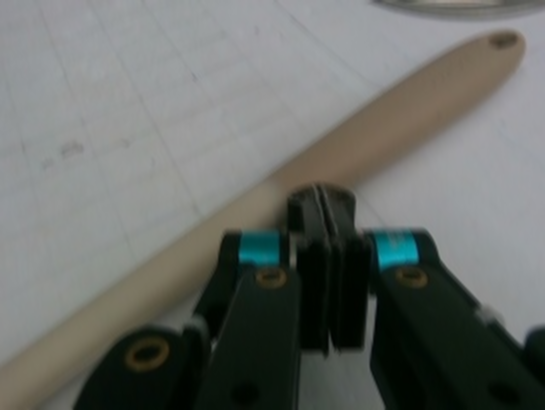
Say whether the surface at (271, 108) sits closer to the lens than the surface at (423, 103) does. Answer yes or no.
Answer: no
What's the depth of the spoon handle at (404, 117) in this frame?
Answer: 11.1 cm
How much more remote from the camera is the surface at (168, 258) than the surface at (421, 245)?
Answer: 2.1 cm
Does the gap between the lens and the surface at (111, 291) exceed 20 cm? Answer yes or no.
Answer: no
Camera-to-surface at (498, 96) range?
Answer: 13.9 cm
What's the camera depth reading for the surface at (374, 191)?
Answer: 11.6 cm
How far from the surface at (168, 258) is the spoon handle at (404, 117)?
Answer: 7.9 cm
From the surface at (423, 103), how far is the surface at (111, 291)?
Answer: 10.4 cm
